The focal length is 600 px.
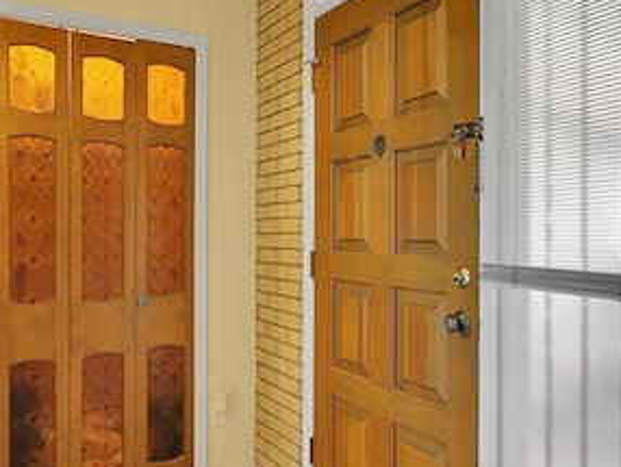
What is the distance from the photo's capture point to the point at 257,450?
10.2 ft

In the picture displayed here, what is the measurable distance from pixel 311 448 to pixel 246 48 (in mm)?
1992

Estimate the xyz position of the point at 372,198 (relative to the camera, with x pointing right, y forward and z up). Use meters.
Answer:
(0.22, 2.22, 0.13)

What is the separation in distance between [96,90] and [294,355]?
59.7 inches

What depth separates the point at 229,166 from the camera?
3.05 metres

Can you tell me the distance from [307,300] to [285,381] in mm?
472

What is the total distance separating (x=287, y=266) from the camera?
9.27 feet

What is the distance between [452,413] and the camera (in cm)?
190

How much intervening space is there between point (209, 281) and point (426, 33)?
1.61 metres

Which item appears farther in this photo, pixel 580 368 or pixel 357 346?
pixel 357 346

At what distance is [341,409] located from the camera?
7.93 feet

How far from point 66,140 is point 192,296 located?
95 cm

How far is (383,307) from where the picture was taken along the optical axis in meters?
2.18

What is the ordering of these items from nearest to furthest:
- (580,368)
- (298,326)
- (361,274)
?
1. (580,368)
2. (361,274)
3. (298,326)

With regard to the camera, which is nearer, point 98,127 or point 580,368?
point 580,368

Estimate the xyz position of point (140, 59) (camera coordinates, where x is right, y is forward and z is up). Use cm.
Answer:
(-81, 279, 82)

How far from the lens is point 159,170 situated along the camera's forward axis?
9.38ft

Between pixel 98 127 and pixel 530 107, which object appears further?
pixel 98 127

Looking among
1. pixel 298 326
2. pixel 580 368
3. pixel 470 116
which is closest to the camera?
pixel 580 368

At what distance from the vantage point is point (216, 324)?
3011 millimetres

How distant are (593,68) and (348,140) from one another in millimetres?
1009

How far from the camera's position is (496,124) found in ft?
5.66

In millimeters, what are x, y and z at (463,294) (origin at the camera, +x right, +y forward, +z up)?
(462, 1859, -188)
